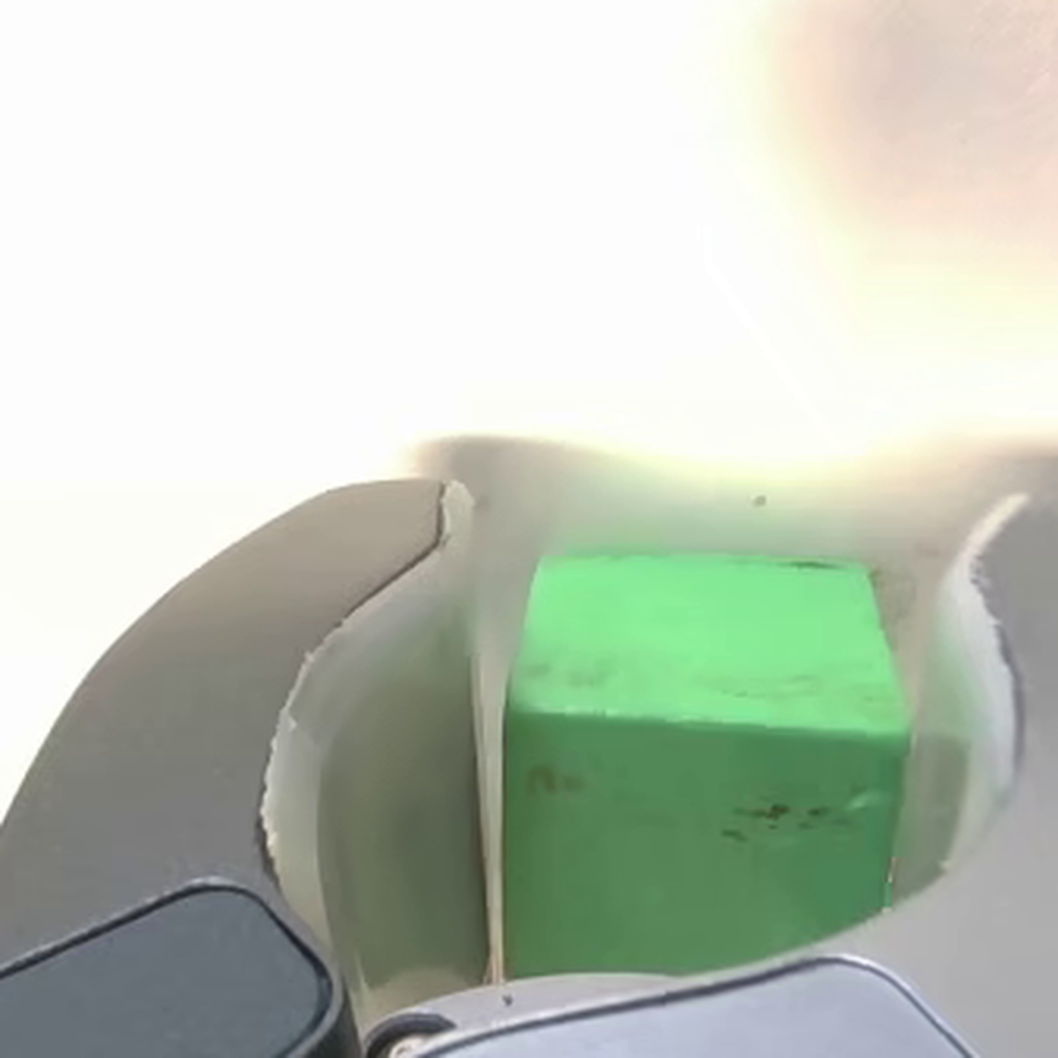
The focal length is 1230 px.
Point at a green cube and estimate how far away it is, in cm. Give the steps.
Pixel: (704, 701)
Edge pixels: (507, 766), (902, 766)
Size in pixels = 902 - 507 = 395 px
True size ≈ 3.9 cm
Distance from the camera = focal length × true size / size in pixels = 1230 × 3.9 / 395 = 12.1 cm
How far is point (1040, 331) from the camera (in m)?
0.135
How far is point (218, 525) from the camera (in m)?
0.165
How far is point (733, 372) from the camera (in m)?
0.143
